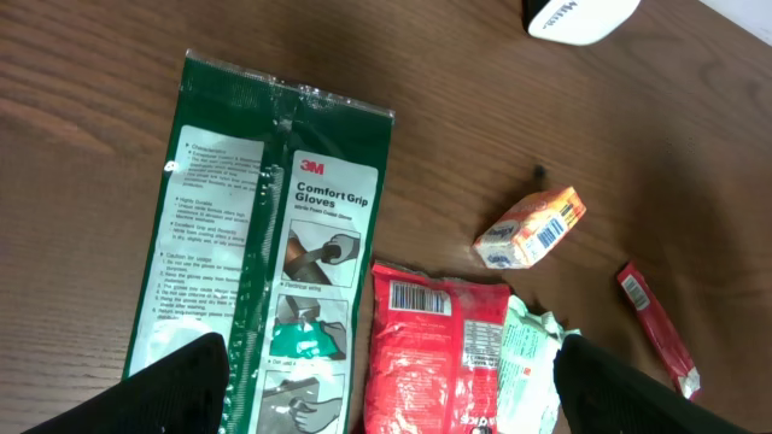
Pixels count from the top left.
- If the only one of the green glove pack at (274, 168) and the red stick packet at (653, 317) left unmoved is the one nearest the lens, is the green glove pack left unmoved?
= yes
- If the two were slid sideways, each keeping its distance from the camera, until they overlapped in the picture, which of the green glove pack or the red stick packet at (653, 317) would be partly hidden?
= the red stick packet
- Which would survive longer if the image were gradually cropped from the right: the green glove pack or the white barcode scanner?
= the green glove pack
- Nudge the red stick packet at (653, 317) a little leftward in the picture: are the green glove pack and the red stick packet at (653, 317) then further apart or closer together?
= closer together
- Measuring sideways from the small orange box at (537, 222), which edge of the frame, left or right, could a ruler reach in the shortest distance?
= right
